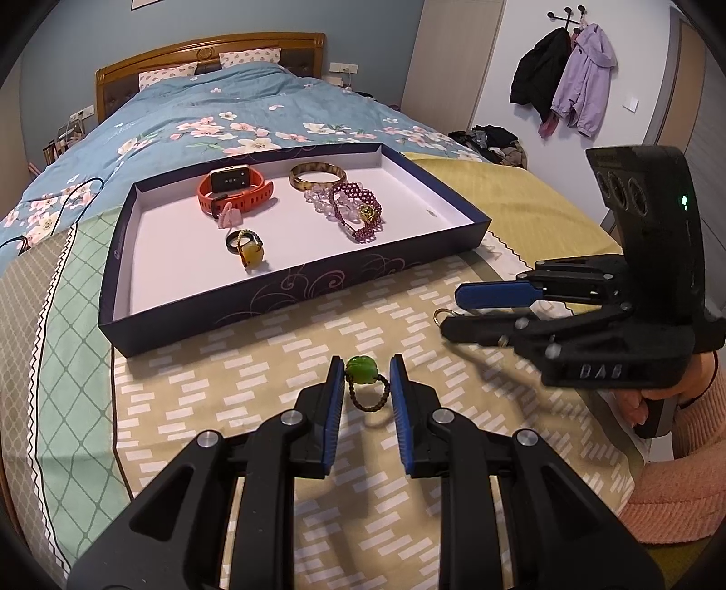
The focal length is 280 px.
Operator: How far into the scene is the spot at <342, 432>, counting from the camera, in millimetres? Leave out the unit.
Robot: 121
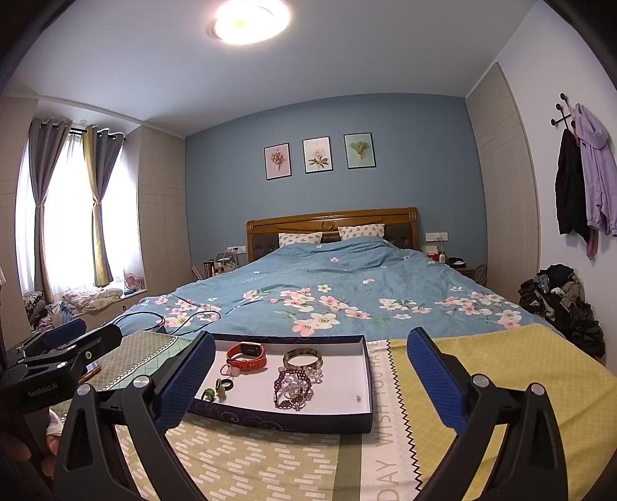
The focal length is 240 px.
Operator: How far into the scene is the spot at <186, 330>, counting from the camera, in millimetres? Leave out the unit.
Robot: 753
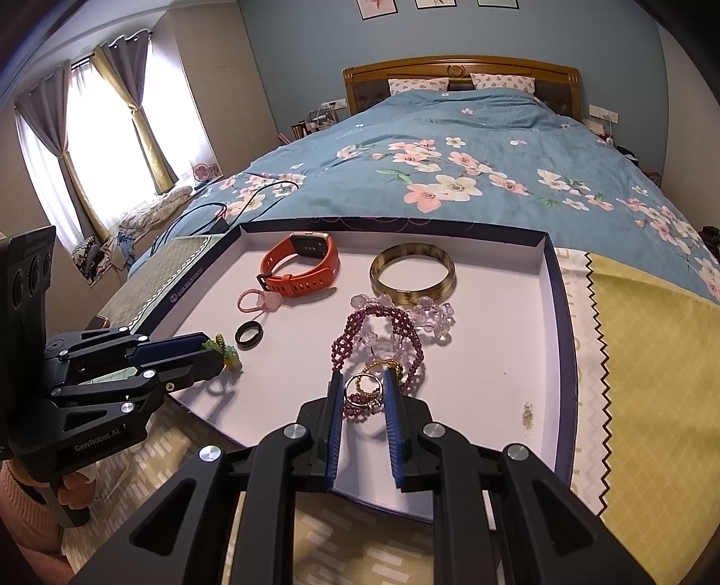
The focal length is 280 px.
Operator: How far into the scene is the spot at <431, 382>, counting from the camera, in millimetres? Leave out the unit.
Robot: 141
